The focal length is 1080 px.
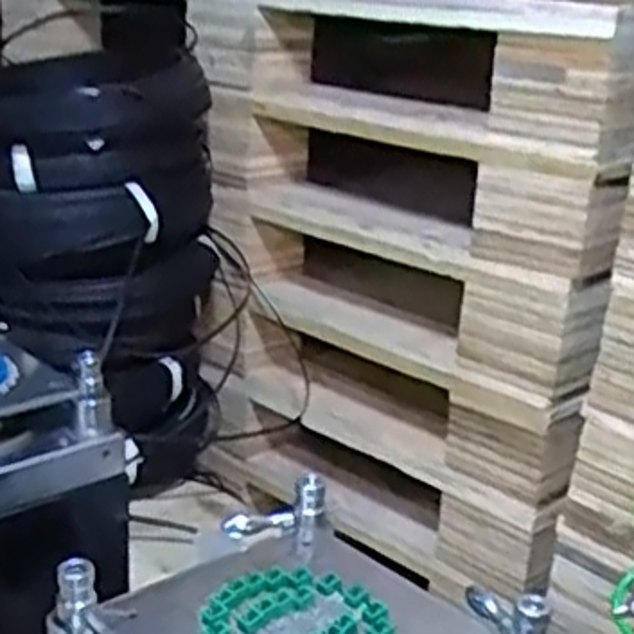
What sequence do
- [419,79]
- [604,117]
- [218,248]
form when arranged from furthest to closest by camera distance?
[419,79] > [218,248] > [604,117]

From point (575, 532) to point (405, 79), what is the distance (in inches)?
32.25

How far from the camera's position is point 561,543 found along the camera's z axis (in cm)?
105.8

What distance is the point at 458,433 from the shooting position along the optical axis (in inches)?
46.20

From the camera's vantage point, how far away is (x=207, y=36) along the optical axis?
4.442 ft

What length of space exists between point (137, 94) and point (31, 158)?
13.1 cm

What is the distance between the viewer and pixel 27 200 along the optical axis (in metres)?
1.19

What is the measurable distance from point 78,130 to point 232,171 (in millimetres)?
265

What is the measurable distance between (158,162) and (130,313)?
18.0 cm

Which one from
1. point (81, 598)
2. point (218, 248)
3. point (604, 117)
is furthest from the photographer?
point (218, 248)

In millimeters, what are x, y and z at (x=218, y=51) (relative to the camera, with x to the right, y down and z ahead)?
(-120, -318, 1345)

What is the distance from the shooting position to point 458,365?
1148 millimetres

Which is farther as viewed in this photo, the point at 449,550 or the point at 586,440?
the point at 449,550

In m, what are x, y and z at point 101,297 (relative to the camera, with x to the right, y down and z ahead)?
(-0.228, -0.021, 1.144)

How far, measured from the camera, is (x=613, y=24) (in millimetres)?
960

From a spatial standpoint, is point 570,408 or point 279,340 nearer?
point 570,408

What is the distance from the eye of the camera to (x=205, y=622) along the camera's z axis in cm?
57.4

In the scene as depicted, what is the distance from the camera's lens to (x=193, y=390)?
4.221 ft

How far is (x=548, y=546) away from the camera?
3.614ft

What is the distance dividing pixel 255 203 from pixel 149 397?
0.29 metres

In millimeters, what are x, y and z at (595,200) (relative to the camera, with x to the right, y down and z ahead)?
(248, -103, 1003)

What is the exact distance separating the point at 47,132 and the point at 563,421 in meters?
0.61
